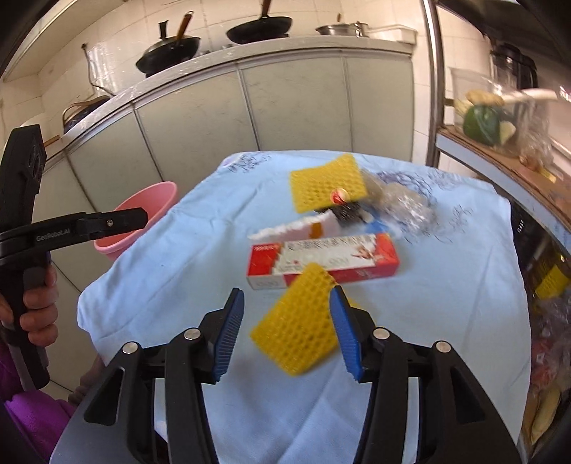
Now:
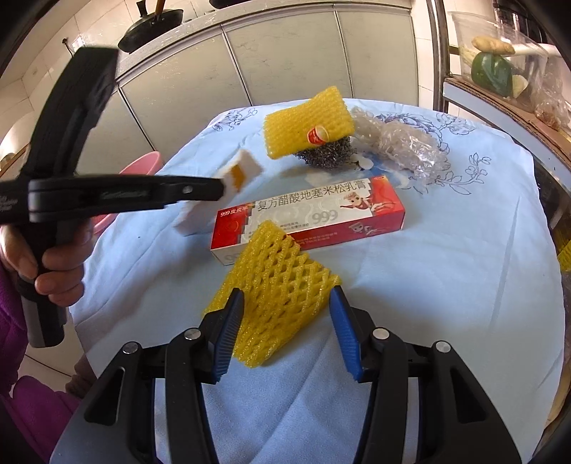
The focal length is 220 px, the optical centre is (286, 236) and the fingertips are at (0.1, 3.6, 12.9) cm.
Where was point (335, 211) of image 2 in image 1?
[347, 259]
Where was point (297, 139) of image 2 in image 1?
[322, 197]
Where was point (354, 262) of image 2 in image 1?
[360, 297]
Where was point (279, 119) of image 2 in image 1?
[304, 177]
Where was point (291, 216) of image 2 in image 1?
[313, 258]
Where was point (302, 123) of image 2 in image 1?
[325, 184]
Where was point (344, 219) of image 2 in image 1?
[353, 265]
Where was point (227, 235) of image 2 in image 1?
[261, 266]
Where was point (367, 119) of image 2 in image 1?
[373, 179]
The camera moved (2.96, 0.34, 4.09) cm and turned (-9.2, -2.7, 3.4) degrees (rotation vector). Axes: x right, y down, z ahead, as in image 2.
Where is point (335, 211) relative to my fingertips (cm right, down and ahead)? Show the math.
Match in image 1: (347, 259)
Lens distortion: too large to triangulate
Depth by eye ≈ 14.0 cm
Right of the camera = (x − centre x) × depth ÷ focal length = (335 − 286) × 14.0 ÷ 220 = 3.1 cm
Down from the camera = (y − centre y) × depth ÷ focal length = (211 − 236) × 14.0 ÷ 220 = -1.6 cm
From the fingertips = (right, down, depth) − fingertips = (3.1, -1.6, 14.0) − (0.1, 3.6, 12.9) = (3.0, -5.2, 1.1) cm
Would the fingertips close on that exact spot? no
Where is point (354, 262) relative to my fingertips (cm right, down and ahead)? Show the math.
Match in image 1: (360, 297)
Lens distortion: too large to triangulate
Depth by eye ≈ 13.9 cm
Right of the camera ≈ 4.5 cm
Down from the camera ≈ 1.7 cm
From the fingertips = (right, down, depth) − fingertips = (4.5, 1.7, 13.9) − (0.1, 3.6, 12.9) = (4.4, -1.9, 1.0) cm
Would the fingertips close on that exact spot? maybe
